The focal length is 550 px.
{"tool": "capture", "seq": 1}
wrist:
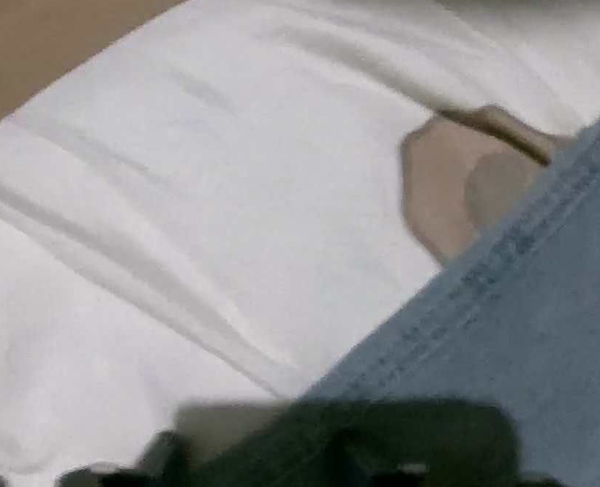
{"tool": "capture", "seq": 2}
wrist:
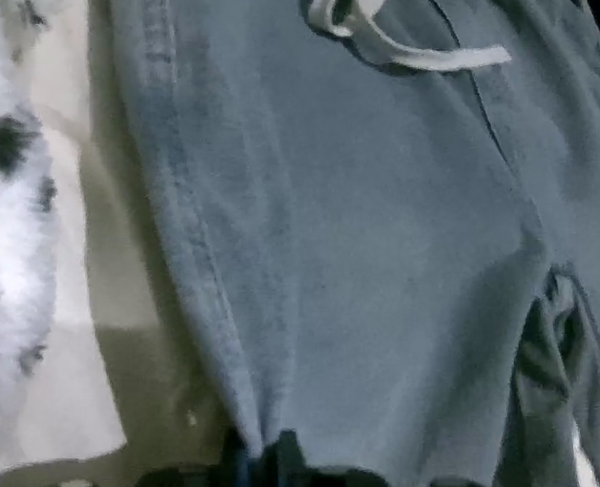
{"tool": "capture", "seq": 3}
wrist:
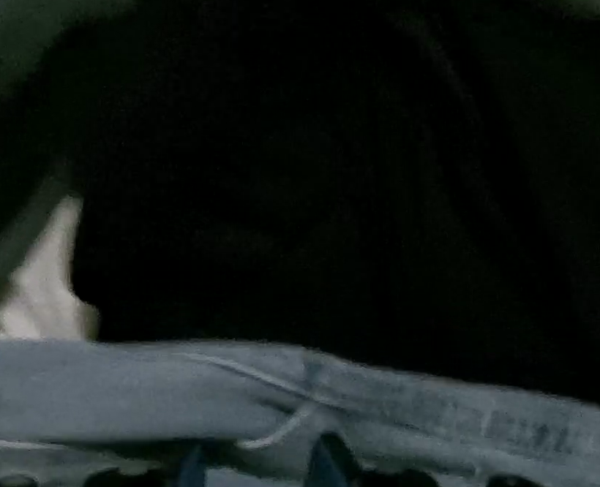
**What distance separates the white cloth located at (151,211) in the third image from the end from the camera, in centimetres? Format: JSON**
{"value_cm": 15.8}

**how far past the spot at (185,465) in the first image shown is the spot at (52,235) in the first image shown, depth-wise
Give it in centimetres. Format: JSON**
{"value_cm": 3.3}

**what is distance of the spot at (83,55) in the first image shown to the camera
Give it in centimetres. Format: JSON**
{"value_cm": 19.5}

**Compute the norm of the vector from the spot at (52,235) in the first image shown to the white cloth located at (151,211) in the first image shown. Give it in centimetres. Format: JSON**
{"value_cm": 3.3}

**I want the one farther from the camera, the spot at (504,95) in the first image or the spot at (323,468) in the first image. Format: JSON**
{"value": "spot at (504,95) in the first image"}

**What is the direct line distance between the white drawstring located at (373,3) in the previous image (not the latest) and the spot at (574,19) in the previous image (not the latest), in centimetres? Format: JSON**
{"value_cm": 25.4}

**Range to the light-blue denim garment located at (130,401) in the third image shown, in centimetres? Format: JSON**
{"value_cm": 13.5}

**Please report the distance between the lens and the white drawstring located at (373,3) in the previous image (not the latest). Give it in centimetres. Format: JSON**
{"value_cm": 27.9}

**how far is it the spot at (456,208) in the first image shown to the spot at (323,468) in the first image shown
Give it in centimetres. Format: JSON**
{"value_cm": 8.2}

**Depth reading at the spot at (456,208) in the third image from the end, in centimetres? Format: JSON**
{"value_cm": 15.2}

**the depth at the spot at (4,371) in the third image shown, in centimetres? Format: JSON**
{"value_cm": 13.3}

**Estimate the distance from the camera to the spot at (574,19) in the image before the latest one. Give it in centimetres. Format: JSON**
{"value_cm": 41.1}

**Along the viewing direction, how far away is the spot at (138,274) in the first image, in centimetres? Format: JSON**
{"value_cm": 15.1}

